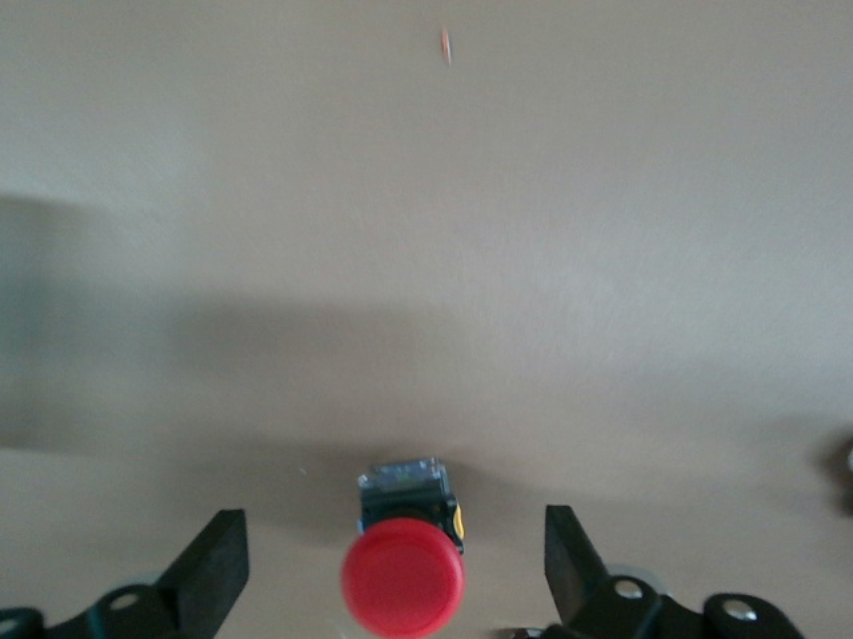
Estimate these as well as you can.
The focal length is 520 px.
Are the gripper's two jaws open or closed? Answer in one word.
Open
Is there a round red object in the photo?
Yes, there is.
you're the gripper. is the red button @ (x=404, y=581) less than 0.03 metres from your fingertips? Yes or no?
Yes
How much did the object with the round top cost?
The photo can't show what it cost.
